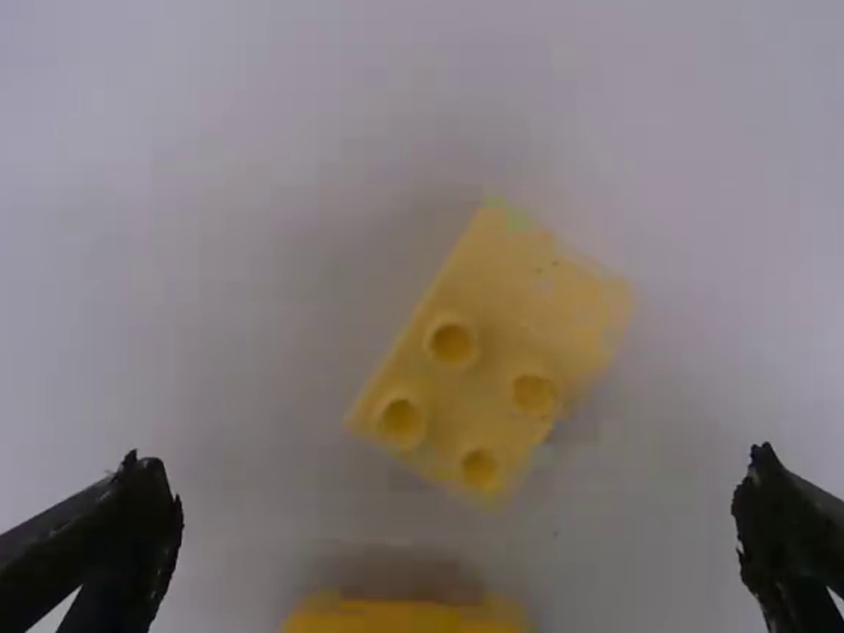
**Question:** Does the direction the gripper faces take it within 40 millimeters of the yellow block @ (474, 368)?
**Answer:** yes

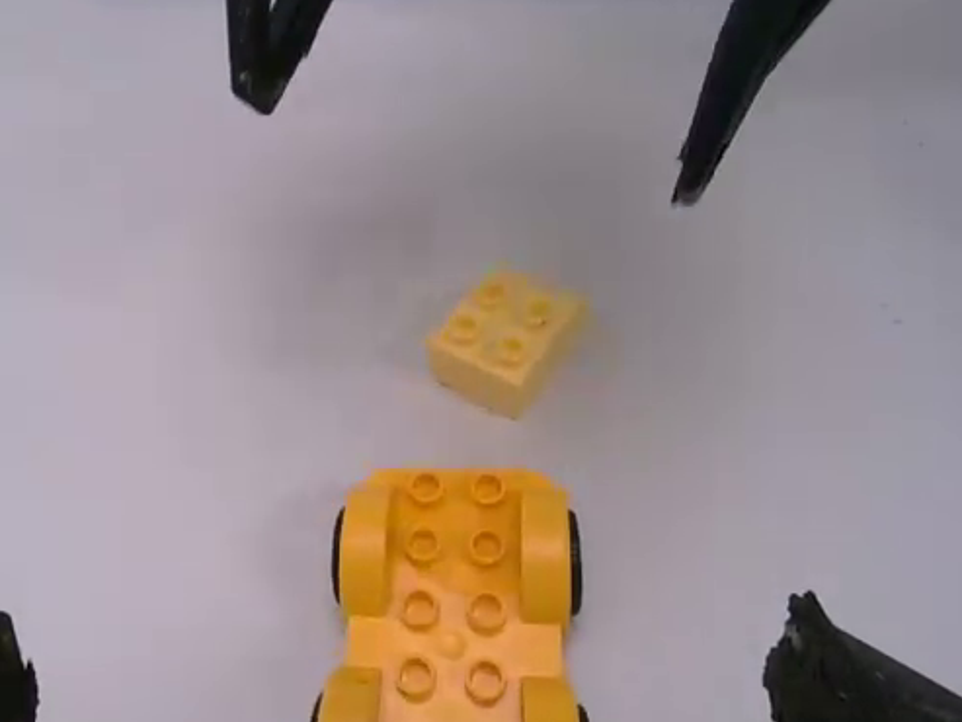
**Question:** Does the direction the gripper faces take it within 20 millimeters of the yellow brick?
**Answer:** no

